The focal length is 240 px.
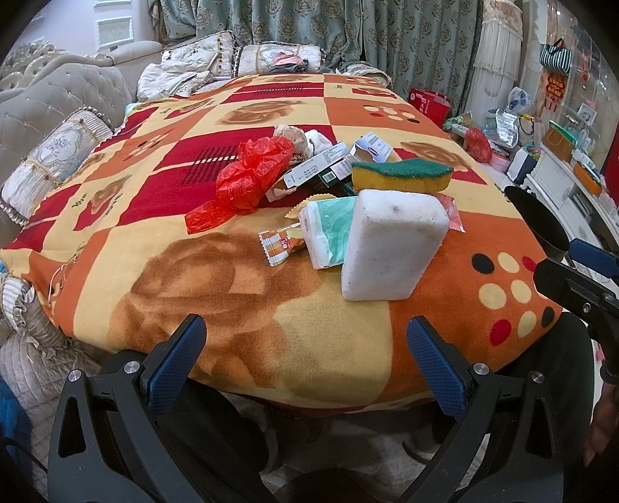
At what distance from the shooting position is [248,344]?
0.534 ft

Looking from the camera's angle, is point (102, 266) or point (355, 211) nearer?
point (355, 211)

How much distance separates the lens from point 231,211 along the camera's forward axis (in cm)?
23.0

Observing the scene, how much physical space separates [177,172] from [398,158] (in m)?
0.351

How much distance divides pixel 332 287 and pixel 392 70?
7.773 feet

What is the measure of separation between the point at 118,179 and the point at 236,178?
0.404 m

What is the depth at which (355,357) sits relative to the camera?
0.159 m

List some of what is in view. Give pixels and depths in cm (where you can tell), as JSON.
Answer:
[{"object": "small orange wrapper", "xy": [281, 246], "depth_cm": 20.6}, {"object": "white sponge block", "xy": [391, 244], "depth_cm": 13.2}, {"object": "red plastic bag", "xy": [248, 178], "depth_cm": 20.9}, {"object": "patterned blanket", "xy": [163, 286], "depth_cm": 18.7}, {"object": "black round bin", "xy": [540, 224]}, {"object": "green-and-yellow scouring sponge", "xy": [402, 176], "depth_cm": 19.8}]

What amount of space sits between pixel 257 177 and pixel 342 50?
1995 mm

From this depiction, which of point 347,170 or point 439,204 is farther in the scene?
point 347,170

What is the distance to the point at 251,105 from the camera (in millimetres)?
533

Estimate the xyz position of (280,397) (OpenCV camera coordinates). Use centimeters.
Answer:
(-2.0, 11.0, 15.8)

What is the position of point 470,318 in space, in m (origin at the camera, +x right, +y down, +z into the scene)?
(0.148, 0.059, 0.172)

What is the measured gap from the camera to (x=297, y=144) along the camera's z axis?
0.240 meters

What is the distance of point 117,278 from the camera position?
0.191 metres

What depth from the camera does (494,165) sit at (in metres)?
1.456

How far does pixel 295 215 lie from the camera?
232 millimetres

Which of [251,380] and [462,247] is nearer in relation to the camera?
[251,380]
